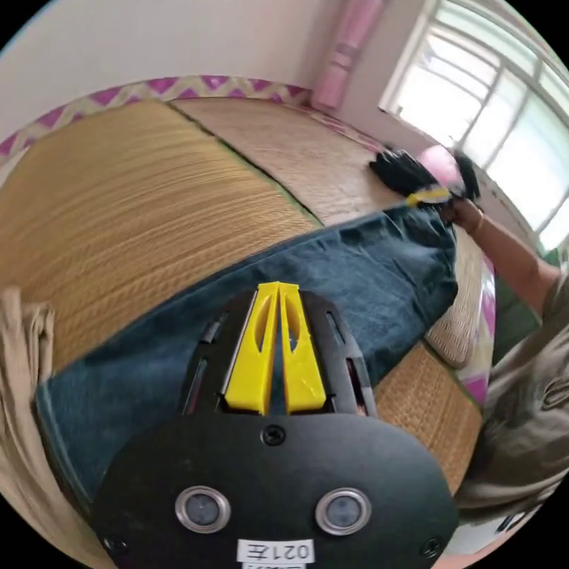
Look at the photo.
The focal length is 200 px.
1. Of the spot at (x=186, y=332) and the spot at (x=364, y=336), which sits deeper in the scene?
The spot at (x=364, y=336).
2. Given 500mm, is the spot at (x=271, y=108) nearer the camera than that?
No.
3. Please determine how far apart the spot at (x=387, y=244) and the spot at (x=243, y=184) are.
~334mm.
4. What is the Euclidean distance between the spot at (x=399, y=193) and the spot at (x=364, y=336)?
~712mm.
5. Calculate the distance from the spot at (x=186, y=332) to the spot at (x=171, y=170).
~386mm.
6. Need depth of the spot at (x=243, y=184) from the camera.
~389mm.
